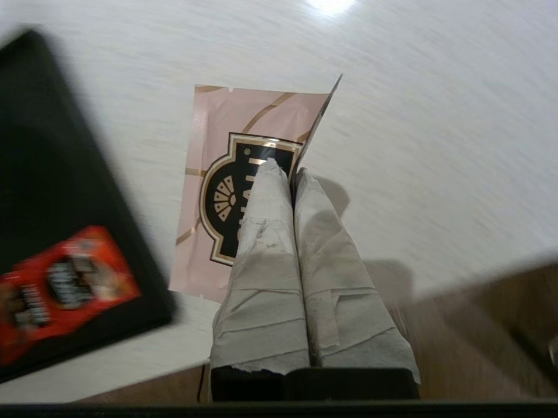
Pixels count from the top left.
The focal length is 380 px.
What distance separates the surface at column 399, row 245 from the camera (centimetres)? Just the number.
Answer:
25.0
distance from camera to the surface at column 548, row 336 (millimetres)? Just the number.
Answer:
1188
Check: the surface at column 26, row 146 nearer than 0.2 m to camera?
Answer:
no
